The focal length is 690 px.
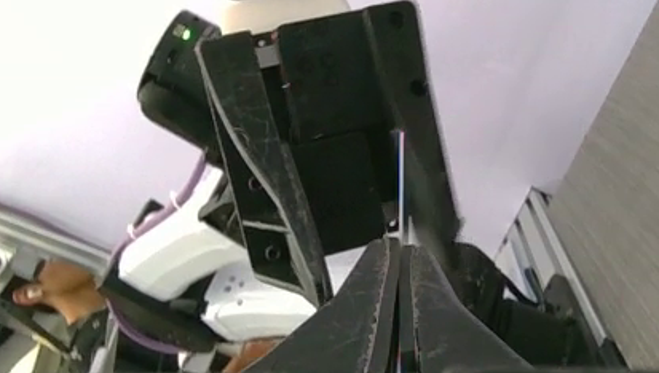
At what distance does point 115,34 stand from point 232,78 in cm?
58.4

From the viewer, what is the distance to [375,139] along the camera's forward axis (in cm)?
28.9

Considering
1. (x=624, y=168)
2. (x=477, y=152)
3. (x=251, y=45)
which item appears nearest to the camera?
(x=251, y=45)

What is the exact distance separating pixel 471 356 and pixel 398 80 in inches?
7.96

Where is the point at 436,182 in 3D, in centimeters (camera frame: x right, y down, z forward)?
(3.9, -0.1, 24.8)

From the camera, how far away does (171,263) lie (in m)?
0.548

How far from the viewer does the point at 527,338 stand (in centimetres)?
51.6

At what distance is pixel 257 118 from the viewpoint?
10.64 inches

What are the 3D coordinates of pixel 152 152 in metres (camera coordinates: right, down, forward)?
(-0.209, -0.041, 0.855)

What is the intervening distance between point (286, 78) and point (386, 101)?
0.043 meters

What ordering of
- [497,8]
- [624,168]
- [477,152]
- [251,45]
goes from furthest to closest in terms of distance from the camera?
[477,152], [497,8], [624,168], [251,45]

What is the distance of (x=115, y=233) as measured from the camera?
0.900 meters

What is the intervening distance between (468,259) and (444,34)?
337 mm

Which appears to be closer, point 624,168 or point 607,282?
point 607,282

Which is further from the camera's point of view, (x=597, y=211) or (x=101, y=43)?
(x=101, y=43)

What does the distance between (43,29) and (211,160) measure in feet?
1.636

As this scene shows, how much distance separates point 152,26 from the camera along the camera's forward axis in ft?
2.623

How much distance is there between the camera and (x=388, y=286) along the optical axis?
4.53 inches

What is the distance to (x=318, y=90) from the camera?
28.7cm

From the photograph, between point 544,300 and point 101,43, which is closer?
point 544,300

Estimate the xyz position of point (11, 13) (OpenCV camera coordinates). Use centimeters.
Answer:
(-35.3, -19.5, 81.6)

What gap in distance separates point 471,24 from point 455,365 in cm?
72.0

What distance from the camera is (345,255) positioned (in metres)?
0.303
